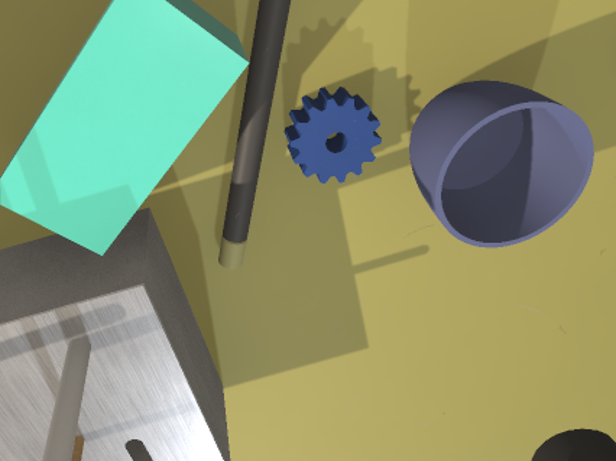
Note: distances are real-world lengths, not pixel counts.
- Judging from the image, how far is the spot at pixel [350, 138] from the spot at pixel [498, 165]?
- Approximately 3 inches.
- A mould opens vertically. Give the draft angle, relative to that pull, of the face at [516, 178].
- Approximately 11 deg.
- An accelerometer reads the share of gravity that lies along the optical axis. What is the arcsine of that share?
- Approximately 55 deg.
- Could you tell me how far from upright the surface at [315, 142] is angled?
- Approximately 90 deg.
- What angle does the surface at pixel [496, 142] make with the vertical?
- Approximately 90 deg.
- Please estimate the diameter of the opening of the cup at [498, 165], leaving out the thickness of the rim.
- Approximately 2 inches.
